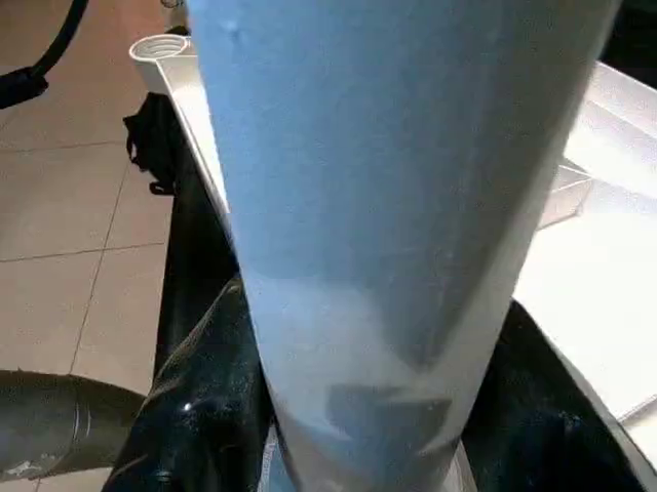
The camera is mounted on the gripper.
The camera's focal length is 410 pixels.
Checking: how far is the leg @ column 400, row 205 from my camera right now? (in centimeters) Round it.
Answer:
Around 5 centimeters.
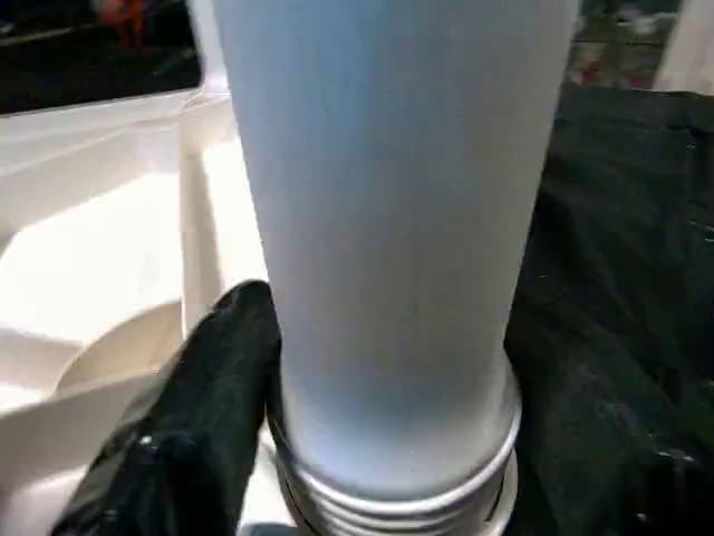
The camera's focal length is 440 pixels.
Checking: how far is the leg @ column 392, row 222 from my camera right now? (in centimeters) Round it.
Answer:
Around 4 centimeters.
